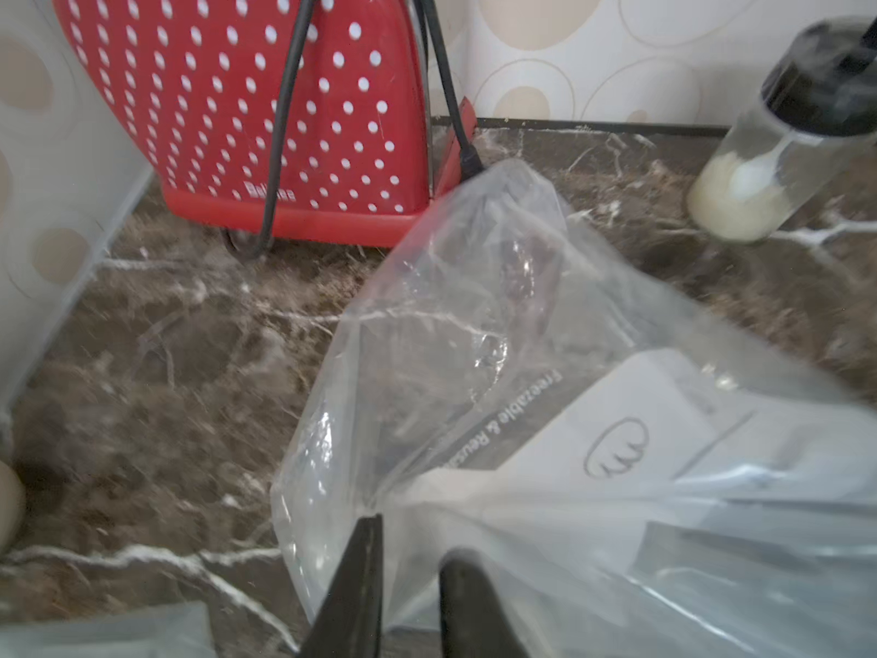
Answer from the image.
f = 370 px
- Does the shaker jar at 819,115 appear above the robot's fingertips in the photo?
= yes
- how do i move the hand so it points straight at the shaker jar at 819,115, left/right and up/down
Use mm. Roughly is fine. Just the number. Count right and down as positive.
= 222, -95
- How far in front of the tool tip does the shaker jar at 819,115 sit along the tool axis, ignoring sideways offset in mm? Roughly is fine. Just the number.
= 162
